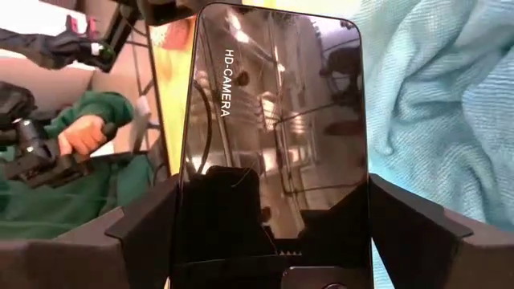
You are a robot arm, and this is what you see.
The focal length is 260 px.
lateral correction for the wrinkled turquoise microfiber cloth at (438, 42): 3.8 inches right.
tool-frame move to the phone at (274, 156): 0.2 inches left, 0.7 inches up and 0.3 inches back.
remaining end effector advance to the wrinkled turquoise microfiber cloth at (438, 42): 2.7 inches.
